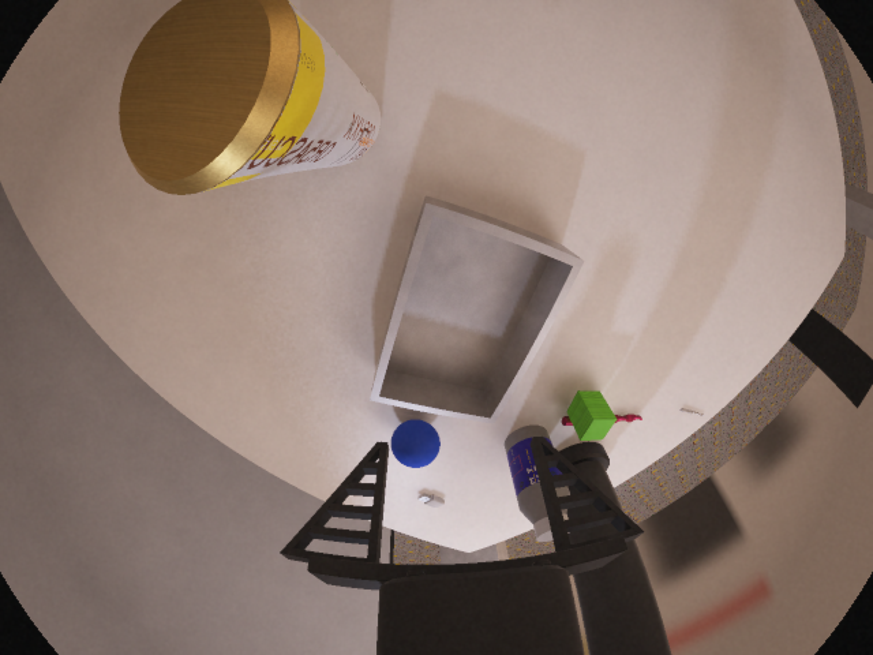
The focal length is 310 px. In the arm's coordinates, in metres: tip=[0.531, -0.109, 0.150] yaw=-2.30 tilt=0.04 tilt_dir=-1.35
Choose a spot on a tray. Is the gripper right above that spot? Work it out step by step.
Tray: pixel (469, 313)
Where the gripper would land: (445, 320)
Error right in the image ≈ 0.017 m
Error up in the image ≈ 0.005 m
Image right, in the arm's axes = (cos(yaw), sin(yaw)) = (cos(-2.30), sin(-2.30)) = (-0.666, -0.746)
Image up, in the arm's axes = (-sin(yaw), cos(yaw)) = (0.746, -0.666)
Move = error right × image right + error up × image up = 0.017 × (-0.666, -0.746) + 0.005 × (0.746, -0.666) = (-0.008, -0.016) m
New position = tip + move = (0.531, -0.109) + (-0.008, -0.016) = (0.523, -0.125) m
Distance to move = √((-0.008)² + (-0.016)²) = 0.018 m
Lined up (within 0.02 m)? 0.018 < 0.02, so yes
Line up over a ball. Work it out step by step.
Ball: pixel (415, 444)
Where the gripper would land: (445, 320)
Error right in the image ≈ -0.024 m
Error up in the image ≈ -0.094 m
Image right, in the arm's axes = (cos(yaw), sin(yaw)) = (cos(-2.30), sin(-2.30)) = (-0.666, -0.746)
Image up, in the arm's axes = (-sin(yaw), cos(yaw)) = (0.746, -0.666)
Move = error right × image right + error up × image up = -0.024 × (-0.666, -0.746) + (-0.094) × (0.746, -0.666) = (-0.054, 0.081) m
New position = tip + move = (0.531, -0.109) + (-0.054, 0.081) = (0.477, -0.028) m
Distance to move = √((-0.054)² + 0.081²) = 0.097 m
Lined up already (within 0.02 m)? 0.097 ≥ 0.02, so no
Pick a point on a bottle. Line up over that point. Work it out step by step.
Bottle: pixel (529, 479)
Where the gripper would land: (445, 320)
Error right in the image ≈ 0.071 m
Error up in the image ≈ -0.124 m
Image right, in the arm's axes = (cos(yaw), sin(yaw)) = (cos(-2.30), sin(-2.30)) = (-0.666, -0.746)
Image up, in the arm's axes = (-sin(yaw), cos(yaw)) = (0.746, -0.666)
Move = error right × image right + error up × image up = 0.071 × (-0.666, -0.746) + (-0.124) × (0.746, -0.666) = (-0.140, 0.030) m
New position = tip + move = (0.531, -0.109) + (-0.140, 0.030) = (0.391, -0.079) m
Distance to move = √((-0.140)² + 0.030²) = 0.143 m
Lined up already (within 0.02 m)? 0.143 ≥ 0.02, so no
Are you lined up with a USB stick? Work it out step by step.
USB stick: pixel (431, 500)
Where the gripper would land: (445, 320)
Error right in the image ≈ -0.012 m
Error up in the image ≈ -0.243 m
Image right, in the arm's axes = (cos(yaw), sin(yaw)) = (cos(-2.30), sin(-2.30)) = (-0.666, -0.746)
Image up, in the arm's axes = (-sin(yaw), cos(yaw)) = (0.746, -0.666)
Move = error right × image right + error up × image up = -0.012 × (-0.666, -0.746) + (-0.243) × (0.746, -0.666) = (-0.173, 0.171) m
New position = tip + move = (0.531, -0.109) + (-0.173, 0.171) = (0.358, 0.062) m
Distance to move = √((-0.173)² + 0.171²) = 0.243 m
Lined up (within 0.02 m)? 0.243 ≥ 0.02, so no
